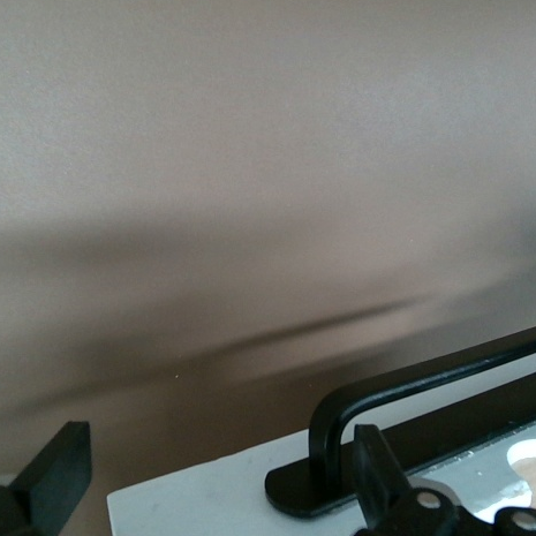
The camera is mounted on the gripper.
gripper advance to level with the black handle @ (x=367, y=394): 1.7 cm
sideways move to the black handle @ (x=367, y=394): 5.7 cm to the right
